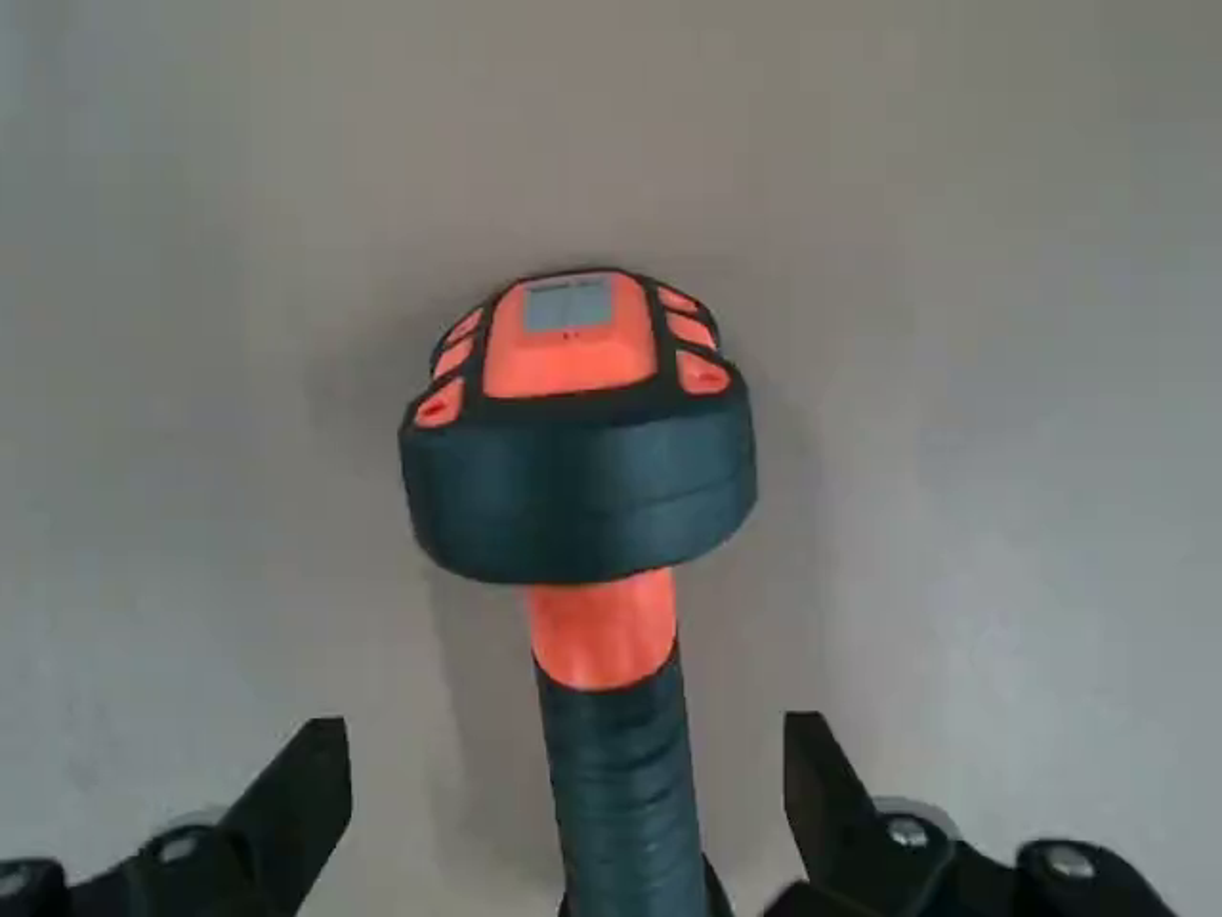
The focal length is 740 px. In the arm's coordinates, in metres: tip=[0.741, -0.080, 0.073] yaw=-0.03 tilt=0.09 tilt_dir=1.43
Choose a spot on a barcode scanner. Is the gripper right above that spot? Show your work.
Barcode scanner: pixel (577, 461)
Going straight down, the gripper lands at: (572, 720)
Error right in the picture ≈ 0.002 m
Error up in the picture ≈ 0.055 m
Picture right, in the arm's axes = (cos(yaw), sin(yaw)) = (cos(-0.03), sin(-0.03)) = (1.000, -0.030)
Picture up, in the arm's axes = (-sin(yaw), cos(yaw)) = (0.030, 1.000)
Move = error right * picture right + error up * picture up = 0.002 * (1.000, -0.030) + 0.055 * (0.030, 1.000) = (0.004, 0.055) m
Target = tip + move = (0.741, -0.080) + (0.004, 0.055) = (0.745, -0.025) m
Length of the move = sqrt(0.004^2 + 0.055^2) = 0.055 m
Lined up (within 0.02 m)? 0.055 >= 0.02, so no
